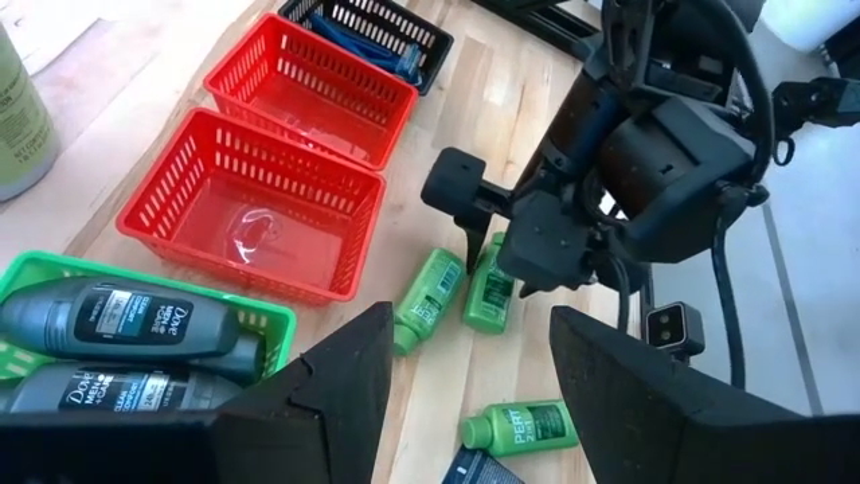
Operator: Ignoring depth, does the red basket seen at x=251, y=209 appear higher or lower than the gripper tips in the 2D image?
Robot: higher
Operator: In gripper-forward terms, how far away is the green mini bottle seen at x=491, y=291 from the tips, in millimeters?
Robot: 247 mm
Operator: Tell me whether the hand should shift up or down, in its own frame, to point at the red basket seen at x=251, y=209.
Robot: down
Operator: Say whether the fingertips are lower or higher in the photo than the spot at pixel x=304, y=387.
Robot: higher
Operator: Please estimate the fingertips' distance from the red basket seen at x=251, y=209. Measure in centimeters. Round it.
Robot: 30 cm
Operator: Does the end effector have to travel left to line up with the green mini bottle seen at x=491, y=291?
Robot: no
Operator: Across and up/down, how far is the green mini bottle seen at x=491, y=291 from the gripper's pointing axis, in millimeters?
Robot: right 39 mm, down 111 mm
